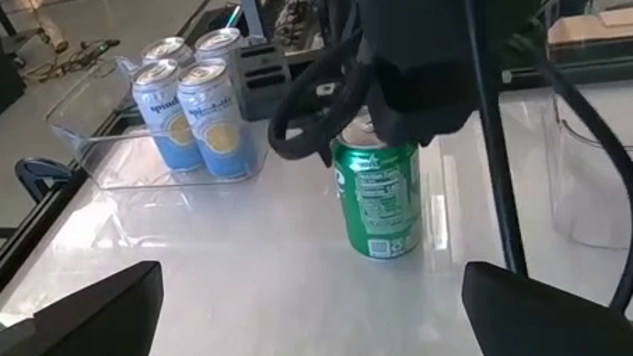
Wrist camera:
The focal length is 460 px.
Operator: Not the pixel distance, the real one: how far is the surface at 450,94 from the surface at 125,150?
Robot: Around 21.2 in
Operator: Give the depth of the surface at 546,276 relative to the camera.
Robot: Around 14.1 in
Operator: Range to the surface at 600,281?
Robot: Around 13.7 in
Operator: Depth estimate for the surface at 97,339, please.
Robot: Around 2.8 in
